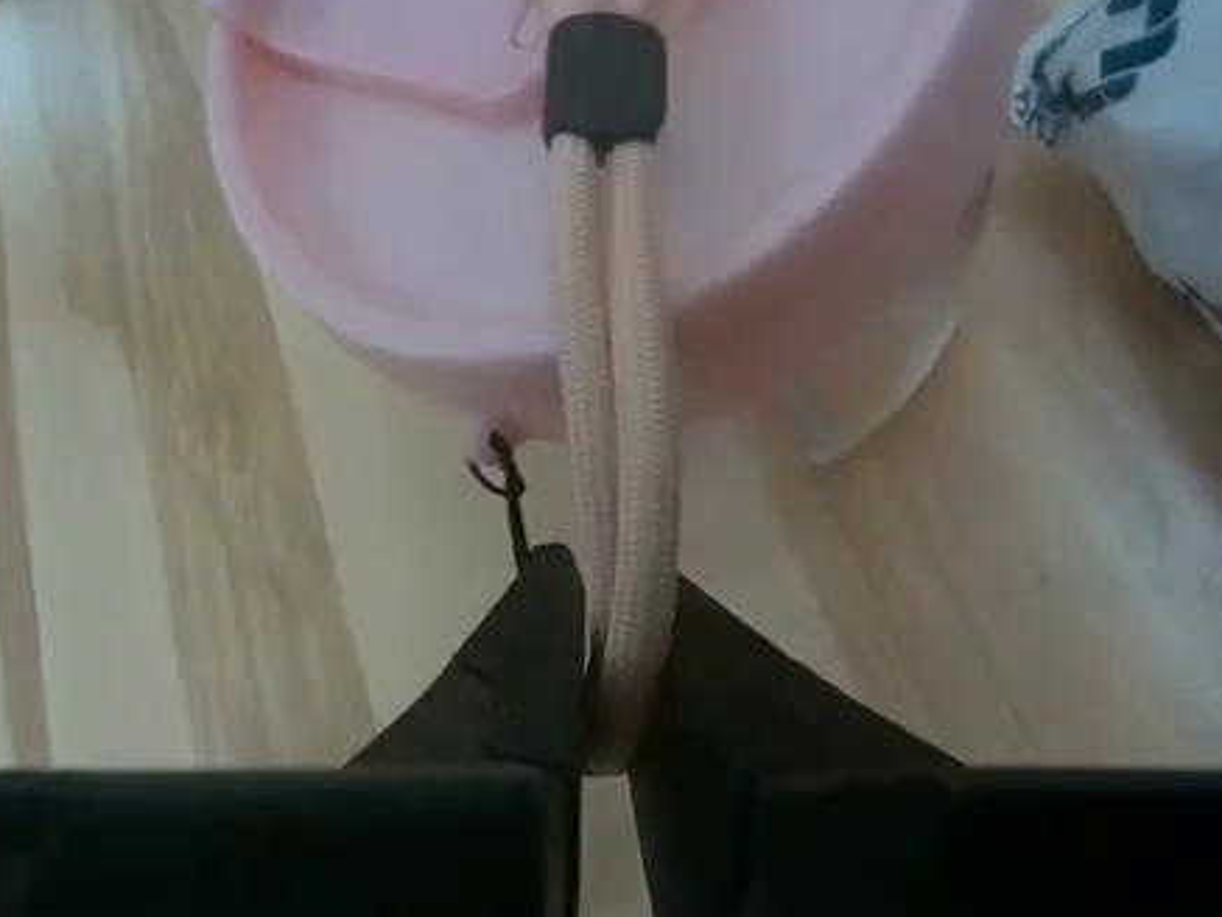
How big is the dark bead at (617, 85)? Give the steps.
Real size ≈ 1.2 cm
Endpoints: (546, 85), (666, 85)
Size in the image = 666 - 546 = 120 px
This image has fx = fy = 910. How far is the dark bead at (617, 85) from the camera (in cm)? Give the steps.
Distance = focal length * real size / size in the image = 910 * 1.2 / 120 = 9.1 cm
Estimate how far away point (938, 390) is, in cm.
15.0
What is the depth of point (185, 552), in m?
0.214
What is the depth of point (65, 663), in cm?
22.2
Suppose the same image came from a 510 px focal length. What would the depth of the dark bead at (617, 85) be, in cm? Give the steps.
Distance = focal length * real size / size in the image = 510 * 1.2 / 120 = 5.1 cm
